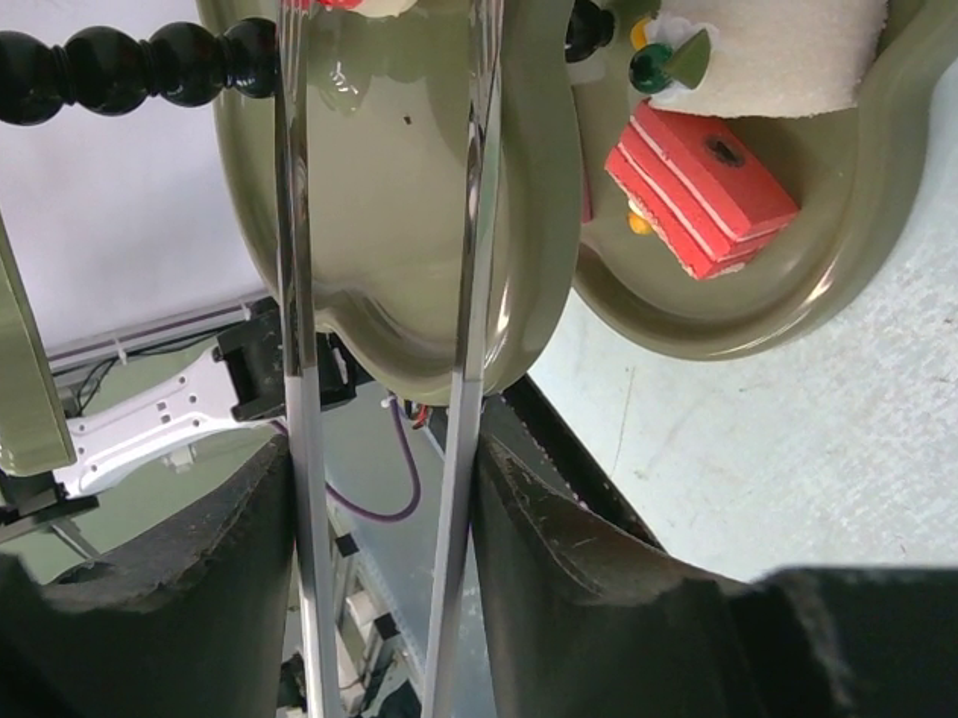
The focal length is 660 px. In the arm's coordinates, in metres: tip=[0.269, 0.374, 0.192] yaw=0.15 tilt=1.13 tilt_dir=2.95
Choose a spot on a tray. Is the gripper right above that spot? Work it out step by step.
Tray: at (843, 158)
Going straight down, the gripper lands at: (868, 283)
Offset right in the image ≈ -0.019 m
Offset up in the image ≈ 0.036 m
Image right, in the arm's axes = (cos(yaw), sin(yaw)) = (cos(0.15), sin(0.15)) = (0.989, 0.149)
Image up, in the arm's axes = (-sin(yaw), cos(yaw)) = (-0.149, 0.989)
Move = offset right * image right + offset up * image up = -0.019 * (0.989, 0.149) + 0.036 * (-0.149, 0.989) = (-0.024, 0.033) m
New position = tip + move = (0.269, 0.374) + (-0.024, 0.033) = (0.245, 0.407) m
Distance to move = sqrt((-0.024)^2 + 0.033^2) = 0.041 m
Lined up (within 0.02 m)? 0.041 >= 0.02, so no
